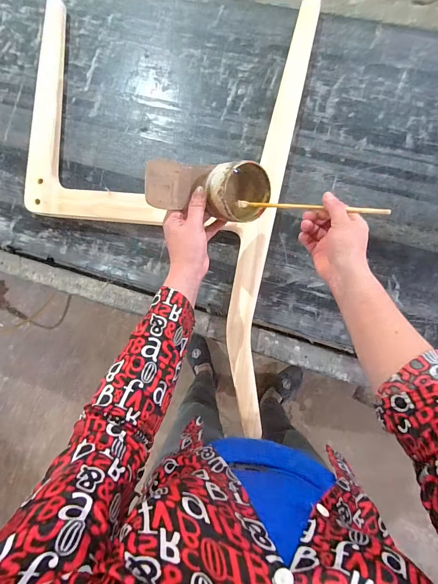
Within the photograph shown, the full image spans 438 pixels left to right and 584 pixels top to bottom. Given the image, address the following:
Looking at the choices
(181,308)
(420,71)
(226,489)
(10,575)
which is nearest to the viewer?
(10,575)

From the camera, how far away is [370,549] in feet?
0.805

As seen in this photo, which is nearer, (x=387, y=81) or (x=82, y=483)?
(x=82, y=483)

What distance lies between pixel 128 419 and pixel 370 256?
0.481 meters

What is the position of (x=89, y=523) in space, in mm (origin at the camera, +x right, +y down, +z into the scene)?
(-95, 170, 230)

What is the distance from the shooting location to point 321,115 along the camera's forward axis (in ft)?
1.943

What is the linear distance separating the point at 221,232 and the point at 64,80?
1.506 ft

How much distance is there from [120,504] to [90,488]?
0.148 feet

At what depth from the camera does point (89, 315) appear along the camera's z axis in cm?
133.2

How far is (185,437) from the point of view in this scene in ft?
1.642

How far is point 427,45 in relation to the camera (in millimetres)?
582

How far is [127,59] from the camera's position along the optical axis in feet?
2.044

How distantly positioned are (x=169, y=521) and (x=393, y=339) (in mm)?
285

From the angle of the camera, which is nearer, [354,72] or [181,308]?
[181,308]

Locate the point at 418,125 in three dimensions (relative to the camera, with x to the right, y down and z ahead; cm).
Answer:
(34.6, -29.0, 58.0)

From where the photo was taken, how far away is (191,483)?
27.9 cm

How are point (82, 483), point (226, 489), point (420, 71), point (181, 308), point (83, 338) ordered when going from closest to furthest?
point (82, 483)
point (226, 489)
point (181, 308)
point (420, 71)
point (83, 338)

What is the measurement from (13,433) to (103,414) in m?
1.303

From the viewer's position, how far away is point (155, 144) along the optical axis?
0.618 m

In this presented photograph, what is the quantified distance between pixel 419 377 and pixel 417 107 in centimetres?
50.3

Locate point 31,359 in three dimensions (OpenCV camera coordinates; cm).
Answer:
(-81.7, 29.2, 133.6)

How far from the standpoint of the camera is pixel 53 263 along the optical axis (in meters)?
0.623

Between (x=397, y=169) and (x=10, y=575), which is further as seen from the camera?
(x=397, y=169)
